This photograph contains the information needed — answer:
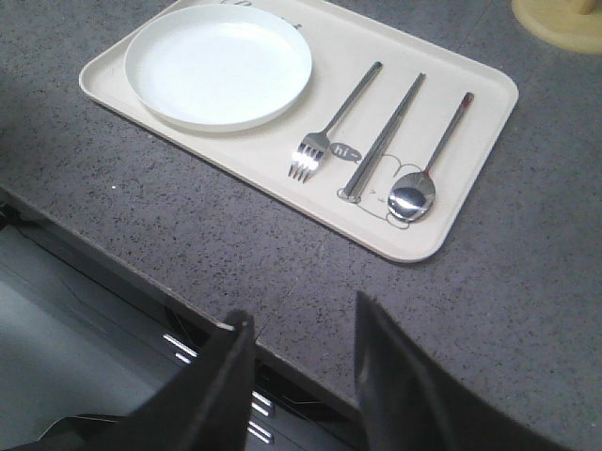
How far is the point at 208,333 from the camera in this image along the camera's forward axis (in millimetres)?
356

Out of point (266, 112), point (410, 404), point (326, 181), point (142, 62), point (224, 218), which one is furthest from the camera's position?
point (142, 62)

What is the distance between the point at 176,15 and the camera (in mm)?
498

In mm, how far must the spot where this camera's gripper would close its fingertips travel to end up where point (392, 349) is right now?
32

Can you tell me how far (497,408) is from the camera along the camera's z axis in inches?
12.24

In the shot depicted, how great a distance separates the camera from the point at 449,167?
424mm

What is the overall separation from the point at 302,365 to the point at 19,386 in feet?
3.34

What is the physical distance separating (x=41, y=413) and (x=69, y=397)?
0.202ft

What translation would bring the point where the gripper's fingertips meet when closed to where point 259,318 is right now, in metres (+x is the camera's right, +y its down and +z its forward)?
(-0.031, 0.044, 0.220)

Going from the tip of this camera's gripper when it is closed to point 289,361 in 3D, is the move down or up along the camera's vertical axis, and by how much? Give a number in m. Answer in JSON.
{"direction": "down", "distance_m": 0.070}

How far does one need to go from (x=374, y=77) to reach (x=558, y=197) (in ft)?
0.69

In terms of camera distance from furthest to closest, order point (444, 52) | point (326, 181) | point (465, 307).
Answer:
point (444, 52) → point (326, 181) → point (465, 307)

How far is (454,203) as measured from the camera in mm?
400

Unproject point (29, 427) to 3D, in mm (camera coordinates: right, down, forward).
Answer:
(-585, 465, 1016)

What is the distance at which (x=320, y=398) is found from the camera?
32.6 cm

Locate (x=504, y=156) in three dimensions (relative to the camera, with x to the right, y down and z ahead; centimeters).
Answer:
(19.4, -5.5, 43.7)

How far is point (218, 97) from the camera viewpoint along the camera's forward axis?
453mm

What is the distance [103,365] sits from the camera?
3.578 feet

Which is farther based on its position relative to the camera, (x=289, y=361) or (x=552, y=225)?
(x=552, y=225)

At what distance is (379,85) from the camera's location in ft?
1.58

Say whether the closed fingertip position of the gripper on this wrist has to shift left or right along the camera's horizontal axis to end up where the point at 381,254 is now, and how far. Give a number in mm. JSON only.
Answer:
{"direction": "right", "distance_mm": 62}

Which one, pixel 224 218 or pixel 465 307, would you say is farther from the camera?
pixel 224 218

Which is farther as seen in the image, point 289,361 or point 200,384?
point 289,361

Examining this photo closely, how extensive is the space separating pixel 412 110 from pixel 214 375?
16.67 inches

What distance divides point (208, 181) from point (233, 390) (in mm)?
331

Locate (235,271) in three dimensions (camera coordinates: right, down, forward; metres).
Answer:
(-0.048, 0.044, 0.357)

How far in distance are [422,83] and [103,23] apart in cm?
35.4
